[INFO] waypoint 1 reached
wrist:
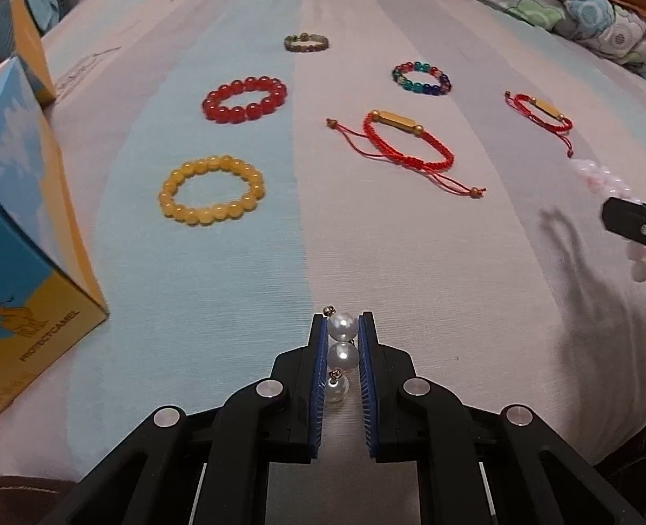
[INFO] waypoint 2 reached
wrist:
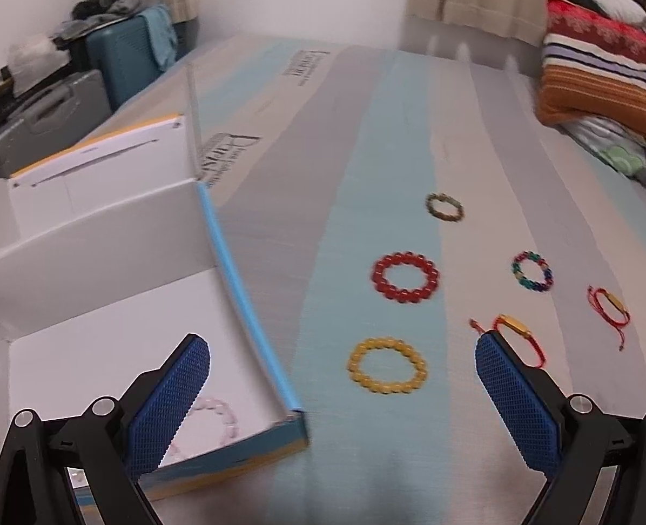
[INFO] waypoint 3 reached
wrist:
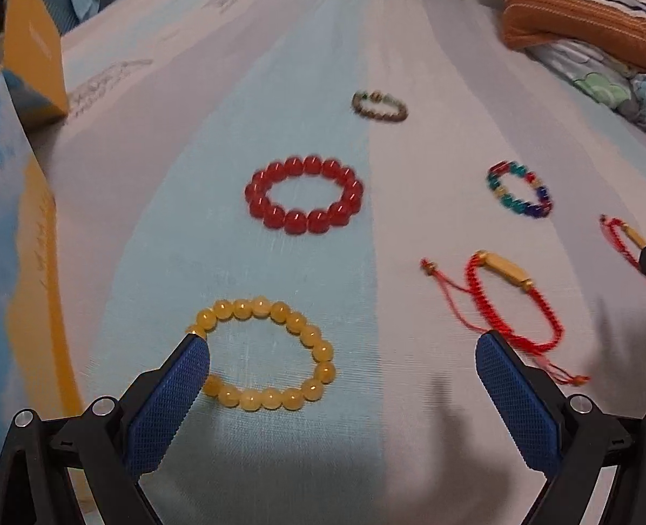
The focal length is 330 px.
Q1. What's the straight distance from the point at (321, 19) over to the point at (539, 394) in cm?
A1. Roughly 71 centimeters.

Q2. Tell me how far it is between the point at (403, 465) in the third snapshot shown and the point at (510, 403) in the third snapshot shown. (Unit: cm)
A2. It's about 7 centimeters.

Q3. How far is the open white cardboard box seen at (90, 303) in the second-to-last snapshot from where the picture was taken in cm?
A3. Maybe 31 centimeters.

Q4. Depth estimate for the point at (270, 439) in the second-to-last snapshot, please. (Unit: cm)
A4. Roughly 17 centimeters.

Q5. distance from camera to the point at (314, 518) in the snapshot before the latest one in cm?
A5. Approximately 21 centimeters.

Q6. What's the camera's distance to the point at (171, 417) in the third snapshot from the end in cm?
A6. Roughly 7 centimeters from the viewpoint.

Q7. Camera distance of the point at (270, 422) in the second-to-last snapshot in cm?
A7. Roughly 26 centimeters.

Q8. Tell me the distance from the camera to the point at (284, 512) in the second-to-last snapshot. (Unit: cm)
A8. About 21 centimeters.

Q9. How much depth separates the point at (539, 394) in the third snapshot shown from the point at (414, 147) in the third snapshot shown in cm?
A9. The point at (414, 147) in the third snapshot shown sits 20 centimeters further back.

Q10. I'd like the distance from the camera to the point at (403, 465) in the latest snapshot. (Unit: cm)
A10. Approximately 12 centimeters.

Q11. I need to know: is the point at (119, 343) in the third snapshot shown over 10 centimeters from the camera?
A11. yes

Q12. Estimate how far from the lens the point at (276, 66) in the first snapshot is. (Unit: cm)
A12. 31 centimeters.

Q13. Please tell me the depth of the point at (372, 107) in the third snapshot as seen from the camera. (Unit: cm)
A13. Roughly 30 centimeters from the viewpoint.

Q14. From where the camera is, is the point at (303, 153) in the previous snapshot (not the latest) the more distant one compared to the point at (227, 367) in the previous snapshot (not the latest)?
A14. yes

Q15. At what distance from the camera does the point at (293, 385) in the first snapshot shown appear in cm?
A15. About 8 centimeters from the camera.

